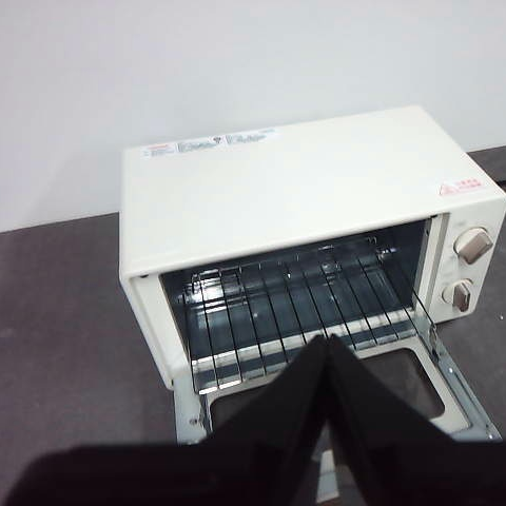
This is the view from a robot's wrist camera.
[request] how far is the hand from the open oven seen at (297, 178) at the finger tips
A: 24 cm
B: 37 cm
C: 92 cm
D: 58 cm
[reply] B
